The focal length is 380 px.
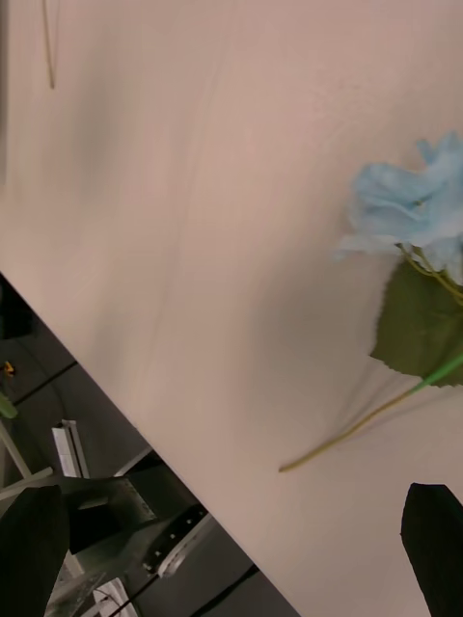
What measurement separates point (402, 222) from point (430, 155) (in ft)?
0.129

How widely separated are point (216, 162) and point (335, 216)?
0.119m

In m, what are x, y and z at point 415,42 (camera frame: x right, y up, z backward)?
(0.106, 0.150, -0.211)

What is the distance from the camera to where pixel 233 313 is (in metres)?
0.336

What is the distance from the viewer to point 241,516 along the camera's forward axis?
374 mm

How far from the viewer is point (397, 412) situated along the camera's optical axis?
9.96 inches

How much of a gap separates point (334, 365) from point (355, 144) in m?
0.152

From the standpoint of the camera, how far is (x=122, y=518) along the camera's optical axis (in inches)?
23.44

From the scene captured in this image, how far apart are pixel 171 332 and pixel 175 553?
1.408ft

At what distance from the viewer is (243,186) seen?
1.003 ft

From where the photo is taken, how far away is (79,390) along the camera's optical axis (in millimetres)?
2217

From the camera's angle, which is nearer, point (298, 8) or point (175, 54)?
point (298, 8)

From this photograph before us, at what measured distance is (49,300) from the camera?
58.8 cm

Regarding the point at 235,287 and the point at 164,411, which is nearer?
the point at 235,287

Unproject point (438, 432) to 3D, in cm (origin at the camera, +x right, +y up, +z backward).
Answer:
(13.4, -7.8, -23.8)

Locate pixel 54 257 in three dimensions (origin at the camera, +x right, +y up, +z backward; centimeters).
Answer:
(-25.2, 7.6, -55.2)

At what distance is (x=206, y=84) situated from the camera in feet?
1.027

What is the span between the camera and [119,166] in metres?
0.412

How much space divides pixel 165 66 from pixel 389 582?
1.521 feet

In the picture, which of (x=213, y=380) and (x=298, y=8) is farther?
(x=213, y=380)

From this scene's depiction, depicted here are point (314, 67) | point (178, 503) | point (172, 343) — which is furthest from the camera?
point (178, 503)

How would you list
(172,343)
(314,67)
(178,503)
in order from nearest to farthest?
1. (314,67)
2. (172,343)
3. (178,503)

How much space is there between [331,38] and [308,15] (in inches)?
0.99
